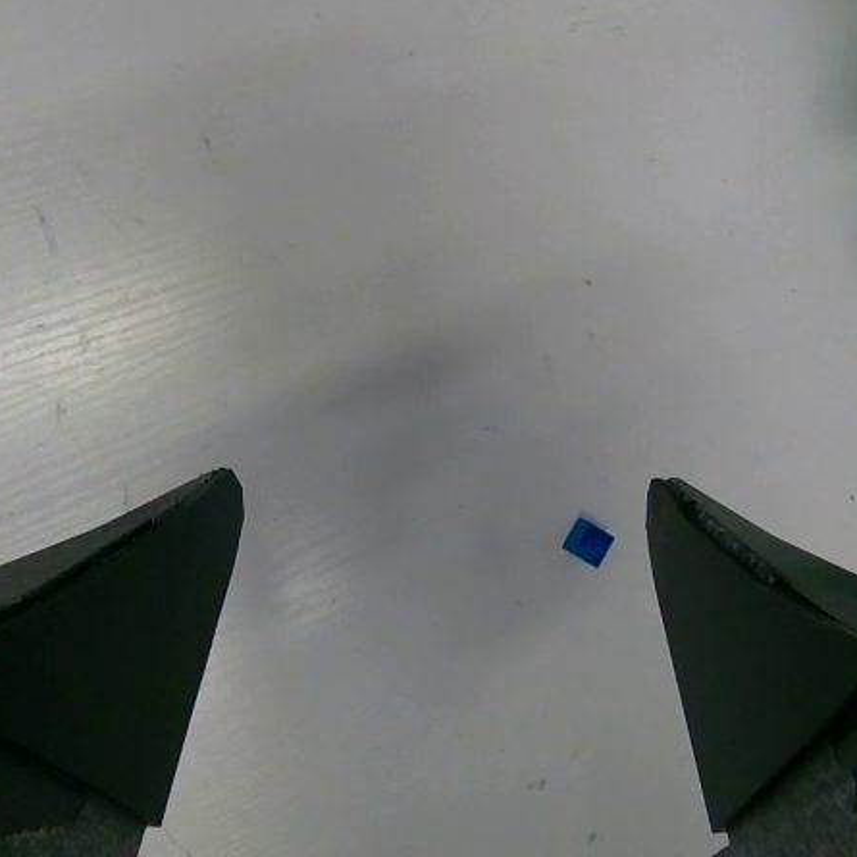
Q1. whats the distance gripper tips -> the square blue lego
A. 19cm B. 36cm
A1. A. 19cm

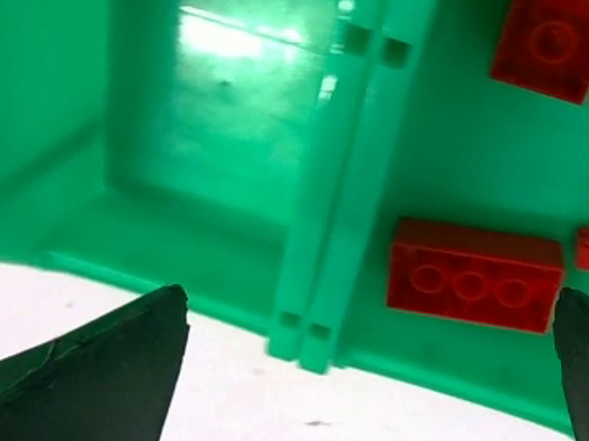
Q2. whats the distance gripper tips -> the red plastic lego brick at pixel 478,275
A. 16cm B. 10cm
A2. B. 10cm

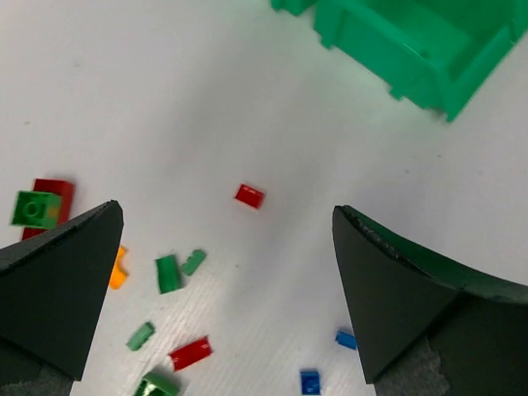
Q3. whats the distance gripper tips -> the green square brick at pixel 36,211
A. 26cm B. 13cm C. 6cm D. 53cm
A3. A. 26cm

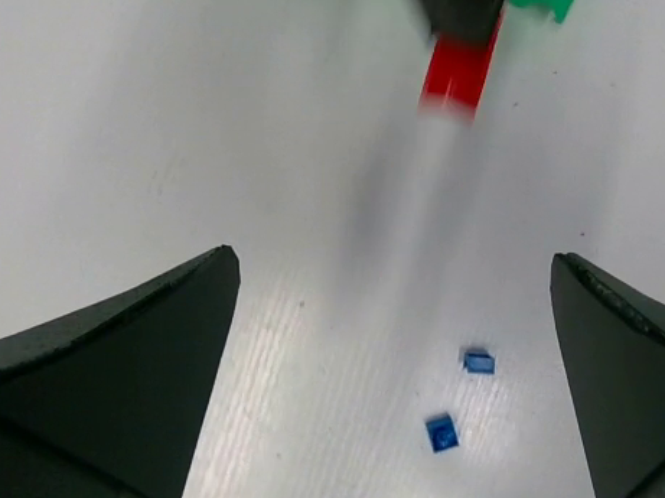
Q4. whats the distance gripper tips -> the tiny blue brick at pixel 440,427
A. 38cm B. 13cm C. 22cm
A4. C. 22cm

